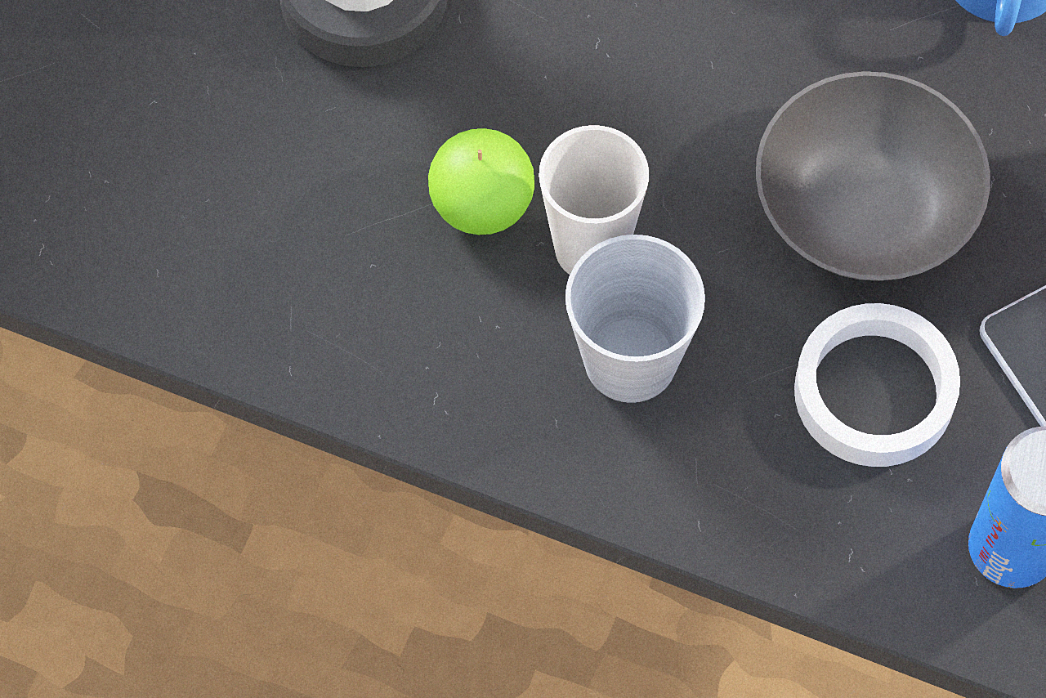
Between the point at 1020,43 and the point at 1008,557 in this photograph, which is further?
the point at 1020,43

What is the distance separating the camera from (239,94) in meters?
1.716

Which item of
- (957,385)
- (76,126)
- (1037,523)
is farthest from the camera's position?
(76,126)

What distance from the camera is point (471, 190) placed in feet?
5.329

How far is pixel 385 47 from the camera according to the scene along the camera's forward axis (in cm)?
170.1

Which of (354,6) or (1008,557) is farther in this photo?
(354,6)

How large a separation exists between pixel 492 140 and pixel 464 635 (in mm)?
827

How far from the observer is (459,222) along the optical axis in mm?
1640

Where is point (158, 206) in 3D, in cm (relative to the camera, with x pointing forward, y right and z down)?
(168.4, -23.0, -9.0)

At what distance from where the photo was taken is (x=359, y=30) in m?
1.694

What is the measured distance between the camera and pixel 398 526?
241.0 centimetres

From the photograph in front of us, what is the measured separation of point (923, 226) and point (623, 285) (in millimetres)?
201

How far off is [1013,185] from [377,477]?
2.933ft

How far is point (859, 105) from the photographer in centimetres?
168.3

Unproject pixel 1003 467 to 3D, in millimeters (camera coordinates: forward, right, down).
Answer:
(1470, 265, 65)

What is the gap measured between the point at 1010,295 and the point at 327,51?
1.510 ft

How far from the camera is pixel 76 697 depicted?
7.706 feet

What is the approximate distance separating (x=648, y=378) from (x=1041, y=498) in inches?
9.86

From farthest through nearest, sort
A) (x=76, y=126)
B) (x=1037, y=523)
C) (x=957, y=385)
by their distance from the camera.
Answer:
(x=76, y=126) → (x=957, y=385) → (x=1037, y=523)

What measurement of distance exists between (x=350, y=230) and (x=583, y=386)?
18.0 centimetres

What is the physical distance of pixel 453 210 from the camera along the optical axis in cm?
163.4

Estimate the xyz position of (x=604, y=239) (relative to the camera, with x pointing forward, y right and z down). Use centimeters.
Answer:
(159.2, 4.9, -6.5)

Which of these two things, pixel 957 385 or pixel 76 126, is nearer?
pixel 957 385
